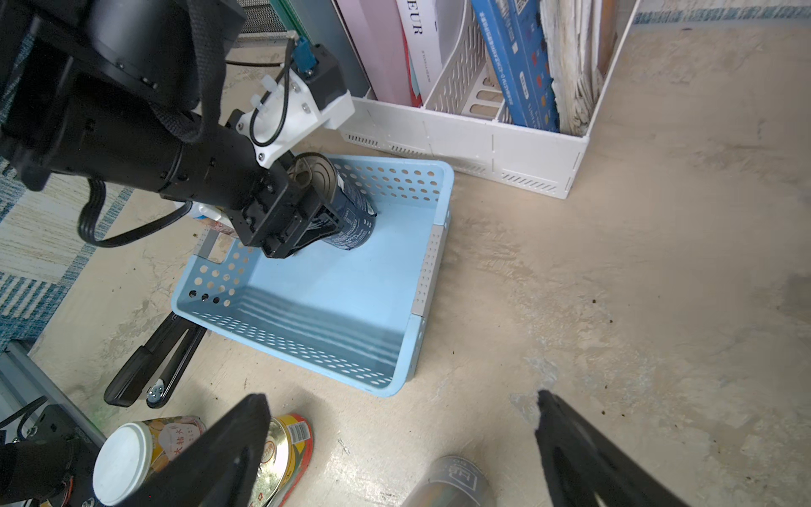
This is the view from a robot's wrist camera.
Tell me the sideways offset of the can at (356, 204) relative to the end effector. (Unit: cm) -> left 5.6 cm
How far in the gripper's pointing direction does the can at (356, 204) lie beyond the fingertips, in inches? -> around 10.4 in
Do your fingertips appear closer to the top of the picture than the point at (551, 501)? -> yes
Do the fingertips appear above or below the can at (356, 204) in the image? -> below
